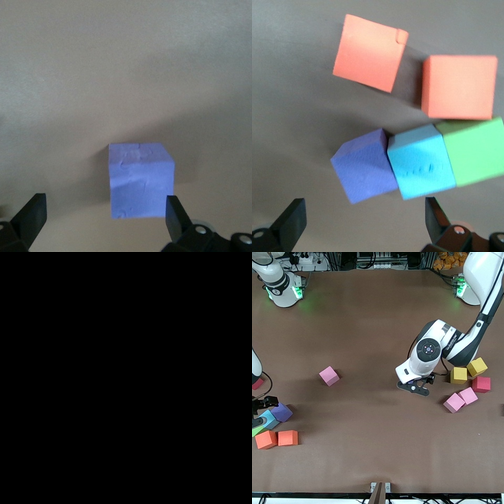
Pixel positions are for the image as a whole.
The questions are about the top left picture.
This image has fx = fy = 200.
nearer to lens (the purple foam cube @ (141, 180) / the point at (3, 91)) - The purple foam cube @ (141, 180)
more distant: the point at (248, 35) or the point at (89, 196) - The point at (89, 196)
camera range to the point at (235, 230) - 10.9 inches
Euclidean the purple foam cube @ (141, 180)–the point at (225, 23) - 7.3 inches
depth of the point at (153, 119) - 9.4 inches
